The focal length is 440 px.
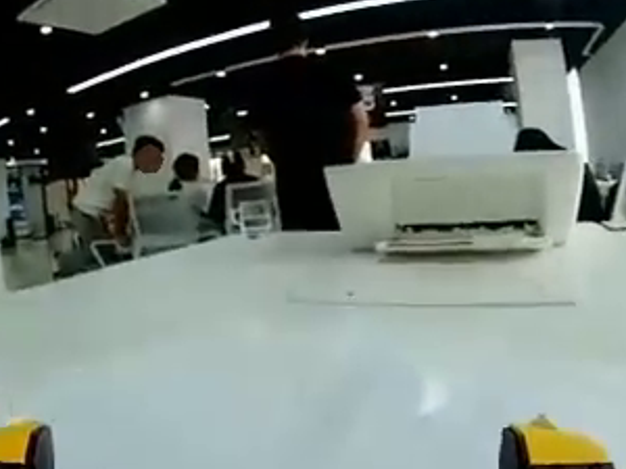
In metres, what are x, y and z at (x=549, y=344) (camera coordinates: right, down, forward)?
(0.169, 0.077, 0.274)

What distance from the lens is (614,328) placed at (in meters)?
0.279

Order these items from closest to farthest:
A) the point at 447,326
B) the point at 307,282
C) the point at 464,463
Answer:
the point at 464,463 → the point at 447,326 → the point at 307,282

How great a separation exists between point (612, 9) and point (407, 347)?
5.456 m

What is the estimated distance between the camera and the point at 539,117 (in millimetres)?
4860

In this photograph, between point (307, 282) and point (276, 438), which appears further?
point (307, 282)

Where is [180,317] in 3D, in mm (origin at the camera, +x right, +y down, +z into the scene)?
(-133, 85, 426)

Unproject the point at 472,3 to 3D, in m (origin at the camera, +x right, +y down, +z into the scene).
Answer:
(1.800, -2.518, 4.133)

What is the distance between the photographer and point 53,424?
0.661 feet

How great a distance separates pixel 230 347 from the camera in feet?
1.099

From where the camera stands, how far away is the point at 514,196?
0.643 m

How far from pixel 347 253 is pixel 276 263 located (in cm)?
12.1

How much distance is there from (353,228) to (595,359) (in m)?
0.526

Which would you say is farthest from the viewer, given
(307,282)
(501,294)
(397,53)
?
(397,53)

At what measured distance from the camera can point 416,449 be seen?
17.9cm

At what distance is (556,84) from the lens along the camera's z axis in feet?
15.547

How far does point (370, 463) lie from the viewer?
0.563ft

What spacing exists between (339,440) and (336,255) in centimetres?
53.5

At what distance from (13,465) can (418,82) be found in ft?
19.343

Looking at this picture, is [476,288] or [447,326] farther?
[476,288]

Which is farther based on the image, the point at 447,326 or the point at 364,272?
the point at 364,272

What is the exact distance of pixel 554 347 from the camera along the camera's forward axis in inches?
10.56

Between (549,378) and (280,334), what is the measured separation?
0.705 ft
